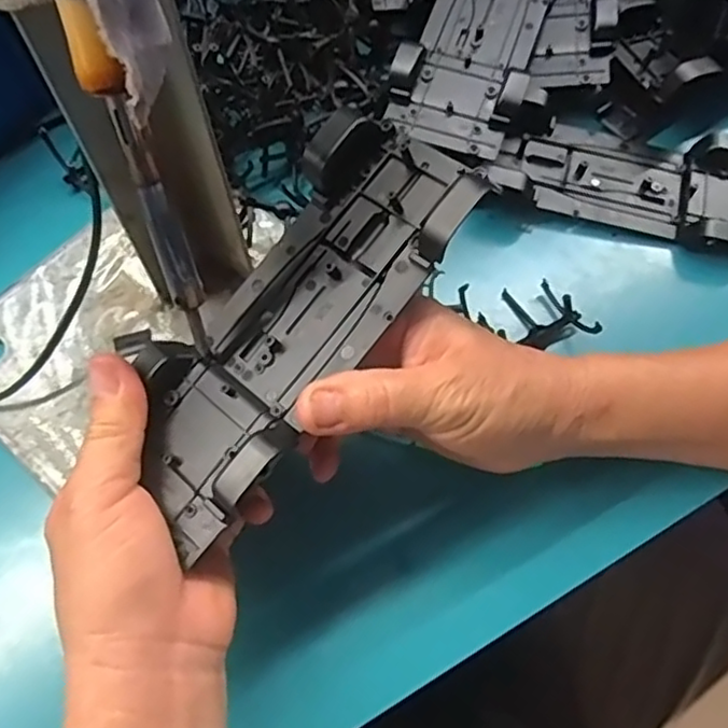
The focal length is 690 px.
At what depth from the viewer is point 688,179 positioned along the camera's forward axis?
16.53 inches

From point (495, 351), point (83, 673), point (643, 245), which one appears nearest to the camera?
point (83, 673)

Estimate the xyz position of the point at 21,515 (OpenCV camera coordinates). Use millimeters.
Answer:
(-170, 75, 342)

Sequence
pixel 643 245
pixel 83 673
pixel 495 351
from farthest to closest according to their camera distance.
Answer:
pixel 643 245 → pixel 495 351 → pixel 83 673

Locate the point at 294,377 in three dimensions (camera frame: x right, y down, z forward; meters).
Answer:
(-0.028, 0.005, 0.280)

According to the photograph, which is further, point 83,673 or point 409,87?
point 409,87

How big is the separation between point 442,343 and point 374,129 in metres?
0.099

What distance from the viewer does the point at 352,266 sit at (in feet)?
0.947

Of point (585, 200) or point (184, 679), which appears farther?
point (585, 200)

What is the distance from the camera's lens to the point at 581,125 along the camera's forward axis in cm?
44.0

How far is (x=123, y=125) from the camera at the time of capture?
0.756 ft

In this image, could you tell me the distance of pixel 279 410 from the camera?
275 mm

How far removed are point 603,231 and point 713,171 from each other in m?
0.080

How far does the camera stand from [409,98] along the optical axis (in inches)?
16.40

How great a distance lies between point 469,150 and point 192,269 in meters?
0.208

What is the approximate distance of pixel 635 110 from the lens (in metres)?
0.432

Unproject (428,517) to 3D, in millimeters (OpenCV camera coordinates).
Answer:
(32, 76, 340)

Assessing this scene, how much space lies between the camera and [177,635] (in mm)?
246

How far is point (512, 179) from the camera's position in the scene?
1.302 feet

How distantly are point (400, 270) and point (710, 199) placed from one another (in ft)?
0.791

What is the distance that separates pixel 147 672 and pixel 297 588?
0.323ft

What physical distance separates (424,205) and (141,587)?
7.30 inches
